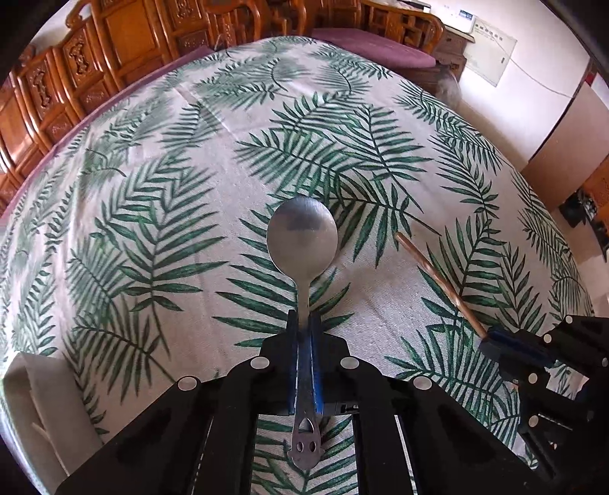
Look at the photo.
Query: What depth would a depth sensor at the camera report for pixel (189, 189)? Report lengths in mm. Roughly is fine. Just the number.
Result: 170
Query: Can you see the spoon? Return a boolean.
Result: true
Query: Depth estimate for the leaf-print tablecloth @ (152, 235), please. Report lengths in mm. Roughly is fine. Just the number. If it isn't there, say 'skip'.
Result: 154
